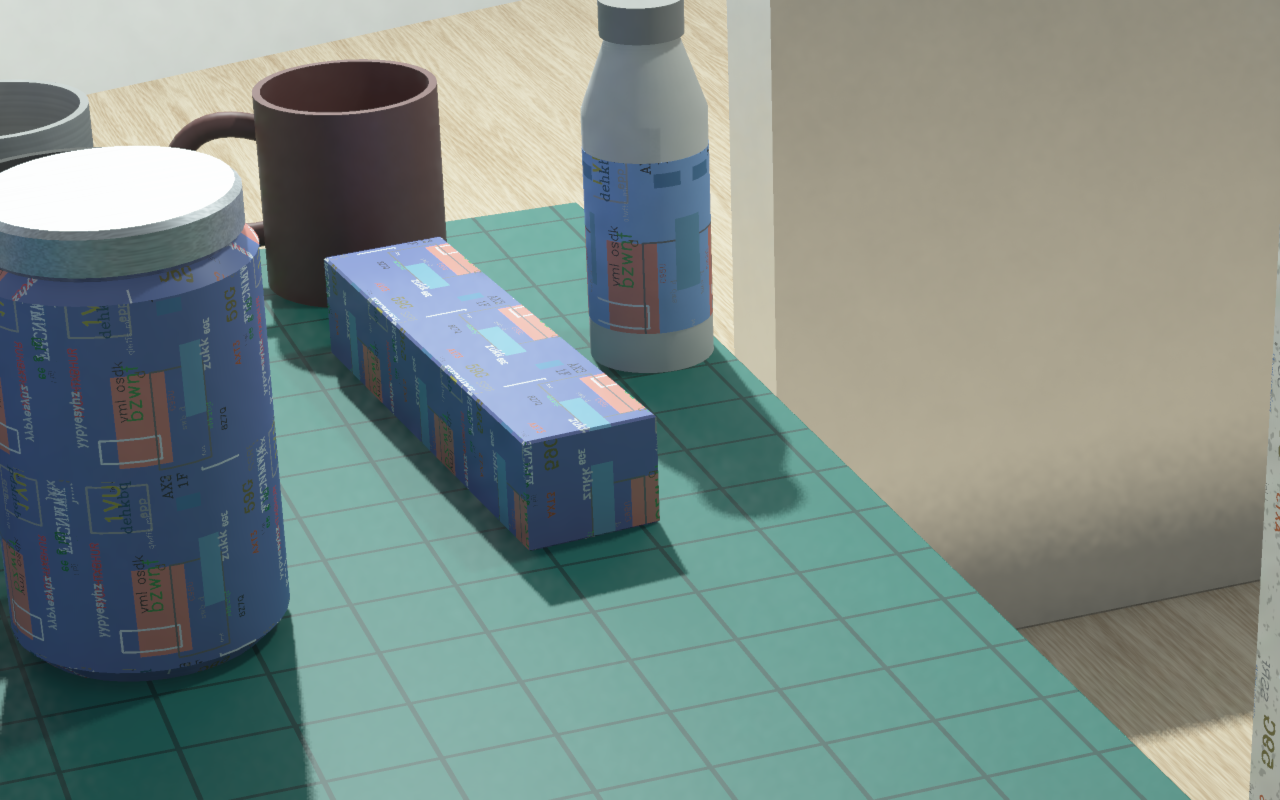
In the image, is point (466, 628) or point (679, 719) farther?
point (466, 628)

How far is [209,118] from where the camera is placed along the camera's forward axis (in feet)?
3.773

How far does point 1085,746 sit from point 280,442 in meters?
0.329

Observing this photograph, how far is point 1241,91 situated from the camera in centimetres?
238.0

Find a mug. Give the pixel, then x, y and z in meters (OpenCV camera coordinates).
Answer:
(337, 164), at (-0.112, -0.087, 1.126)

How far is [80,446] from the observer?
0.846 m

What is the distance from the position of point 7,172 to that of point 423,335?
18.8cm

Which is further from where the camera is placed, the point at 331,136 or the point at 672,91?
the point at 331,136

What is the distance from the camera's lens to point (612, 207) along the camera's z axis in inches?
41.71

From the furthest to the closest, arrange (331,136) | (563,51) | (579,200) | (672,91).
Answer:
(563,51), (579,200), (331,136), (672,91)

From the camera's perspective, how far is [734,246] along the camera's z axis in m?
2.376

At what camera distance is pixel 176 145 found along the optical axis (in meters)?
1.152

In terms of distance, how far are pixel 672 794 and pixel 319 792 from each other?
95 mm

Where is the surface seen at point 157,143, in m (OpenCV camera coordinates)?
(-0.595, -0.316, 3.752)

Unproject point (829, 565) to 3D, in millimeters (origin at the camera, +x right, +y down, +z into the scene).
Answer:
(58, 51, 936)

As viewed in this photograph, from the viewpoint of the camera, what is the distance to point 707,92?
12.695 ft

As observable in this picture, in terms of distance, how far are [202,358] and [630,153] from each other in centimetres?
24.6

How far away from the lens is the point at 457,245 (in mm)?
1207

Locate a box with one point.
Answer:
(494, 393)
